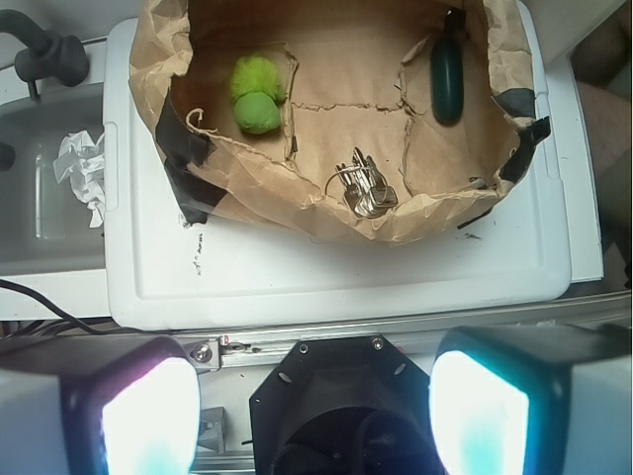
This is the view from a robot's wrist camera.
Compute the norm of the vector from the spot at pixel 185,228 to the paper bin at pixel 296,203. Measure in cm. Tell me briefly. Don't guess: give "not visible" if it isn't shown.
approx 15.5 centimeters
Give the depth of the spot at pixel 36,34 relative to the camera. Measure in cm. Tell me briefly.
Approximately 25.7 centimeters.
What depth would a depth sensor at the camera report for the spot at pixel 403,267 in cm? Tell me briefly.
About 28.0 centimeters.
